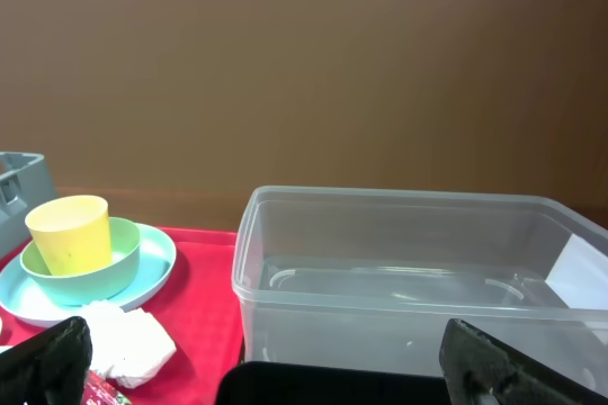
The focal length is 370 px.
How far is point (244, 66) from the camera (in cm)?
55.2
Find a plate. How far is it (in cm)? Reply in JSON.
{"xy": [19, 296], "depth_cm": 36.7}
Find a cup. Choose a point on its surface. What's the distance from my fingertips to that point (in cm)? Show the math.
Where the fingertips would meet: at (265, 335), depth ~ 9.5 cm
Cup: at (68, 223), depth ~ 35.5 cm
Ahead = object depth - fingertip depth = 35.5 - 9.5 = 26.0 cm
Right of the fingertips ~ -19.3 cm
Down from the fingertips ~ -1.3 cm
Straight-line distance = sqrt(ahead**2 + right**2 + down**2) = sqrt(26.0**2 + (-19.3)**2 + (-1.3)**2) = 32.4 cm
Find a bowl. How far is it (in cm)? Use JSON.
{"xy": [78, 288], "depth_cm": 34.3}
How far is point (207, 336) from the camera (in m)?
0.34
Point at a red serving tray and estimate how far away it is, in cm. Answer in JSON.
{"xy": [193, 305], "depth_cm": 37.6}
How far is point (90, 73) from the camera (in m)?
0.58
